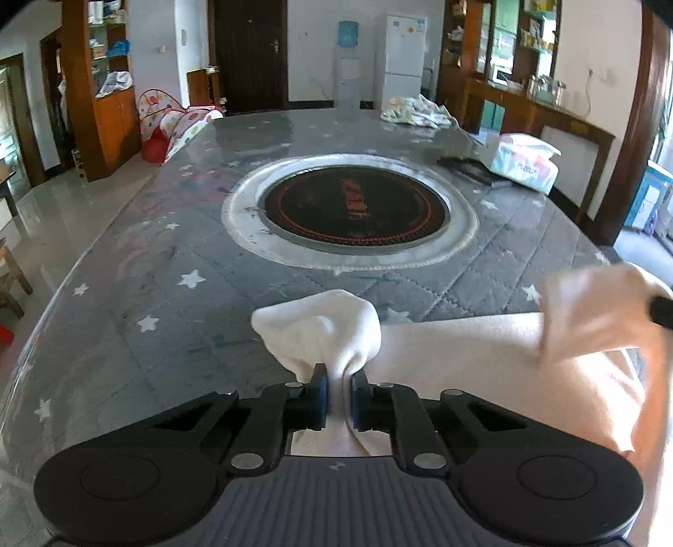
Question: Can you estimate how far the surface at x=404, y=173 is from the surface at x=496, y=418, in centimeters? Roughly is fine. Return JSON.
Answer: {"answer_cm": 44}

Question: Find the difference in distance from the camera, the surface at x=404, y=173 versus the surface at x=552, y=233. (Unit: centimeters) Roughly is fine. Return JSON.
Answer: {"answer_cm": 10}

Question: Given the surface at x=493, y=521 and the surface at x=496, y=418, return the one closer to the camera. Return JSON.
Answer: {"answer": "surface at x=493, y=521"}

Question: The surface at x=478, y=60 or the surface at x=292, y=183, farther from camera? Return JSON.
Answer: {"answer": "surface at x=478, y=60"}

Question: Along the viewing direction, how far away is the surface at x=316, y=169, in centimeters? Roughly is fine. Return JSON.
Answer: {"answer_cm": 44}

